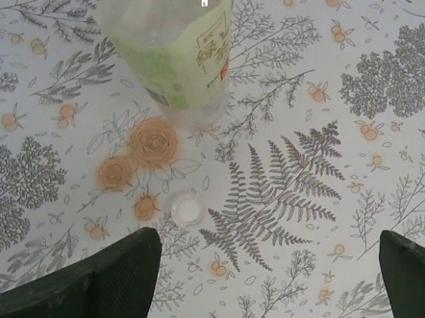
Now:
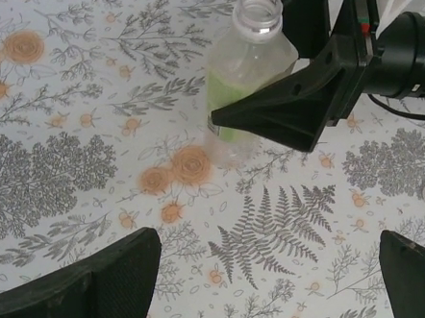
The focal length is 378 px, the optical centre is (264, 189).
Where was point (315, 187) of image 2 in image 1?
[313, 130]
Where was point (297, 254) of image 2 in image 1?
[309, 216]
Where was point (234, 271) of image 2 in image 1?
[238, 256]
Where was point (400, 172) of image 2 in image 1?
[414, 83]
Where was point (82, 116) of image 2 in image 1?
[3, 118]
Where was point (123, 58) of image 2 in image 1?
[30, 29]
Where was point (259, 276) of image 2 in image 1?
[269, 254]
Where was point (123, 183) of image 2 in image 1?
[78, 188]
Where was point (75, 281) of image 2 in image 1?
on the gripper
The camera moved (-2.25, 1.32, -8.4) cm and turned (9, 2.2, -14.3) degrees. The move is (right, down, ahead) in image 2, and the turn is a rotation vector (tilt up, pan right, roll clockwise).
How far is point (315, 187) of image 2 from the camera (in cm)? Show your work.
In image 1: (313, 130)
Lens distortion: small
Corrected for the turn = (313, 130) rotated by (-9, -2.2, 14.3) degrees = (304, 201)
Disparity in y = 201 - 187 = 14 px
Pixels from centre = 201 - 189 = 12 px
Depth = (focal length · move down - pixels from centre · move ahead) / disparity = (378 · 1.32 - 12 · (-8.4)) / 14 = (498.96 - (-100.8)) / 14 = 599.76 / 14 = 42.8 cm
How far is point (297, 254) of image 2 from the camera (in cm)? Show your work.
In image 1: (309, 216)
Lens distortion: small
Corrected for the turn = (309, 216) rotated by (-9, -2.2, 14.3) degrees = (280, 285)
Disparity in y = 285 - 254 = 31 px
Pixels from centre = 285 - 189 = 96 px
Depth = (focal length · move down - pixels from centre · move ahead) / disparity = (378 · 1.32 - 96 · (-8.4)) / 31 = (498.96 - (-806.4)) / 31 = 1305.36 / 31 = 42.1 cm
